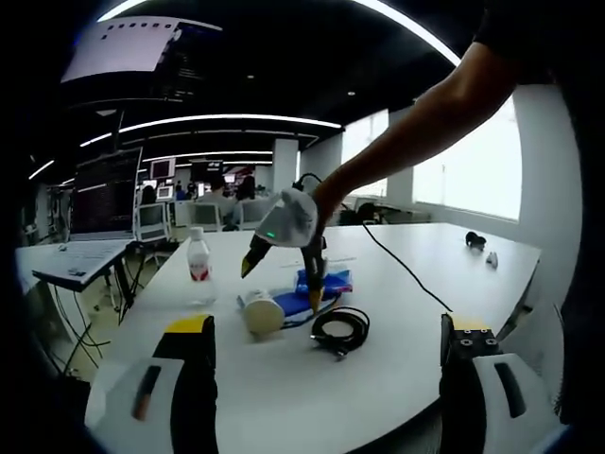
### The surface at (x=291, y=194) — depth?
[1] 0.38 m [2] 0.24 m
[2] 0.24 m

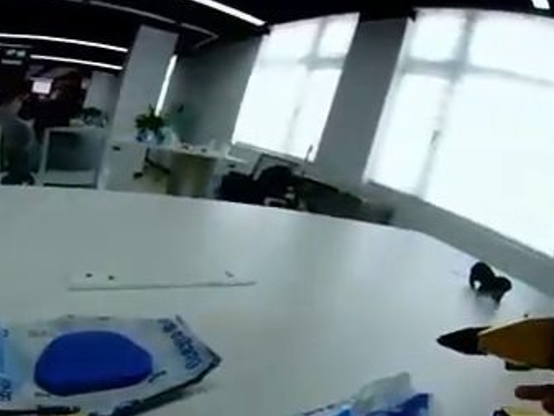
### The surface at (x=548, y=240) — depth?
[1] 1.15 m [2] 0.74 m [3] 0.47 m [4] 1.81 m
[4] 1.81 m

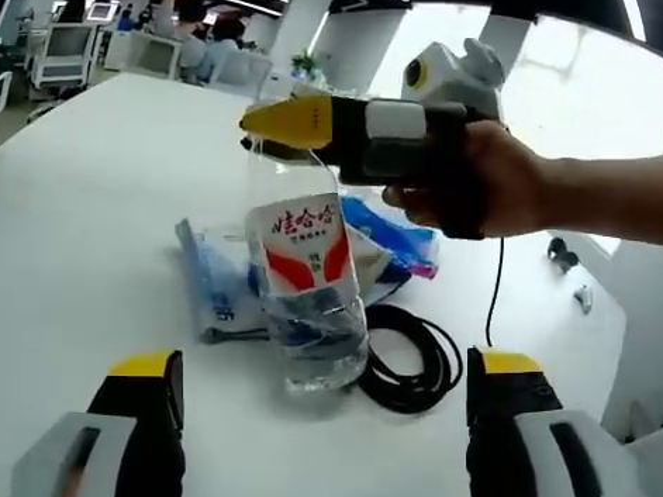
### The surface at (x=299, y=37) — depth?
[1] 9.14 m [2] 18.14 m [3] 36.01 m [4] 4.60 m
[4] 4.60 m

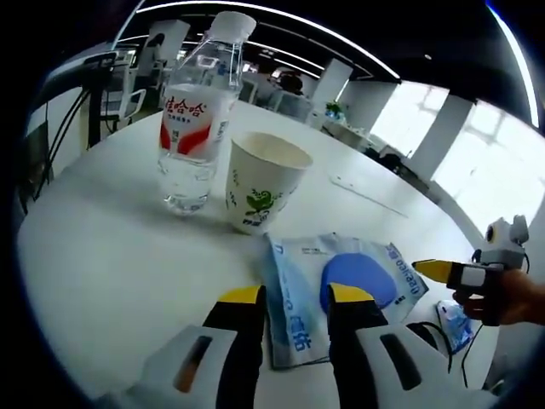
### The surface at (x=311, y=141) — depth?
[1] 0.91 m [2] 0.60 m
[2] 0.60 m

